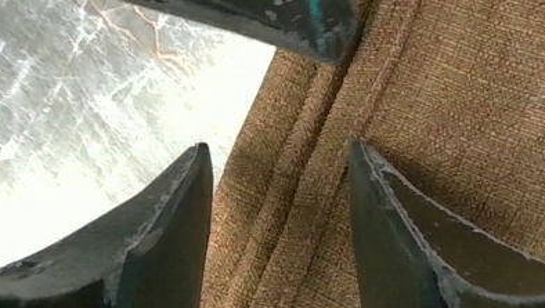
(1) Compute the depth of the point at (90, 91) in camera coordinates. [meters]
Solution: 0.192 m
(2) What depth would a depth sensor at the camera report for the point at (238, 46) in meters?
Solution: 0.171 m
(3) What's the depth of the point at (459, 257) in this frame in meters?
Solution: 0.081 m
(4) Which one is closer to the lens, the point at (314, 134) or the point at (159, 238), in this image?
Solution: The point at (159, 238)
